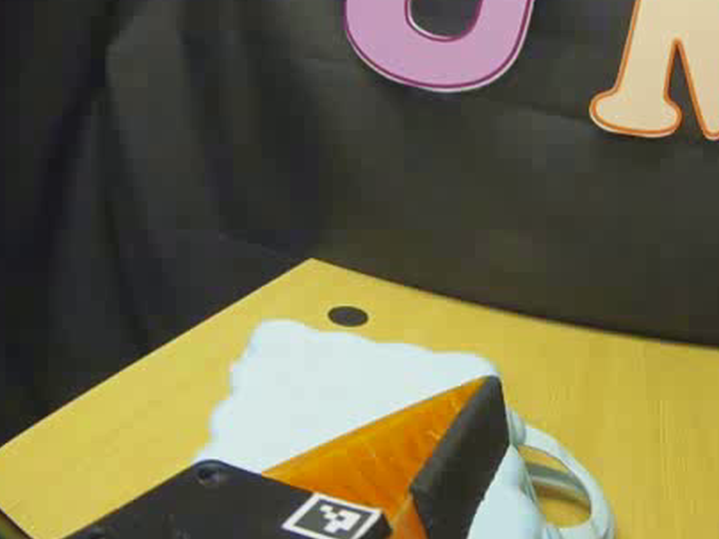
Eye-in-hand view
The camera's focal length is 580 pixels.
Input: What is the distance between the camera and pixel column 659, row 70?
Output: It's roughly 63.7 cm from the lens.
Input: Which is farther away in this picture, the table located at column 678, row 415 or pixel column 447, row 75?
Output: Pixel column 447, row 75 is further away.
Input: distance from camera to pixel column 381, row 127?
Output: I'd estimate 85.8 cm.
Input: Which lies at the greater depth: pixel column 622, row 148 or pixel column 429, row 458?
Output: Pixel column 622, row 148.
Input: depth of pixel column 678, row 267
Output: Pixel column 678, row 267 sits about 75.4 cm away.
Input: Please determine how far apart pixel column 429, row 458 and the table located at column 678, row 415 are.
Output: It comes to 67.9 cm.
